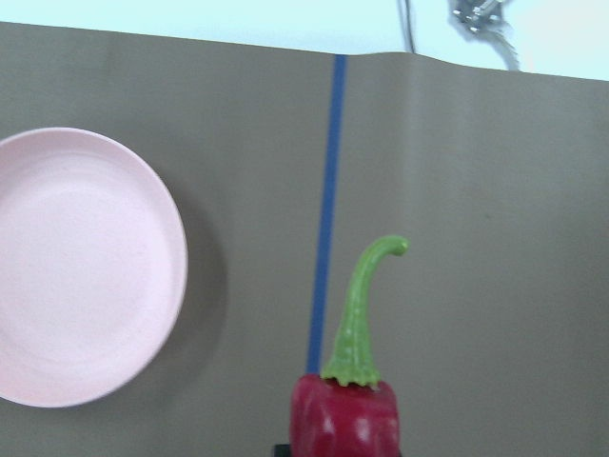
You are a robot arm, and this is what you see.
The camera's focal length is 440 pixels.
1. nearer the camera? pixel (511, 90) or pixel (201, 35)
pixel (511, 90)
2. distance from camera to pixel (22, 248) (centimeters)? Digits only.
34.1
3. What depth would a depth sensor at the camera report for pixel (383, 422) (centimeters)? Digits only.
10.6
